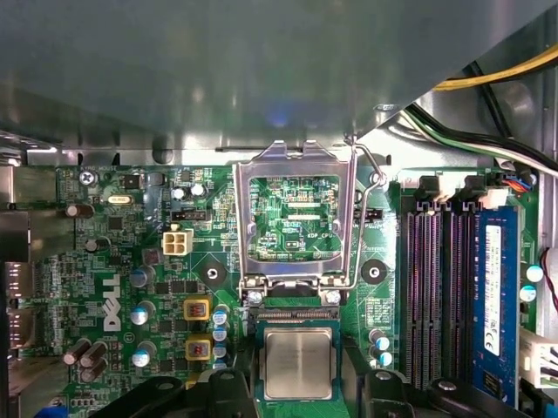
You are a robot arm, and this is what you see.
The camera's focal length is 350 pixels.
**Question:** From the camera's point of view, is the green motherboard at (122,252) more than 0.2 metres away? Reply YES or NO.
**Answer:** NO

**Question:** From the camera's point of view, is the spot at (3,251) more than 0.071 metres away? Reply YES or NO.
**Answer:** YES

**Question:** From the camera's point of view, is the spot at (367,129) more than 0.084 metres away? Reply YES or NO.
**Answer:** YES

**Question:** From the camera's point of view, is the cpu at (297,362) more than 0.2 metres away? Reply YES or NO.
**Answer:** NO

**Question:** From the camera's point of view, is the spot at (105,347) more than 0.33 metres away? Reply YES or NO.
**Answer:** NO

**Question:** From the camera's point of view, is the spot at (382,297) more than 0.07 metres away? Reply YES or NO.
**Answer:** YES

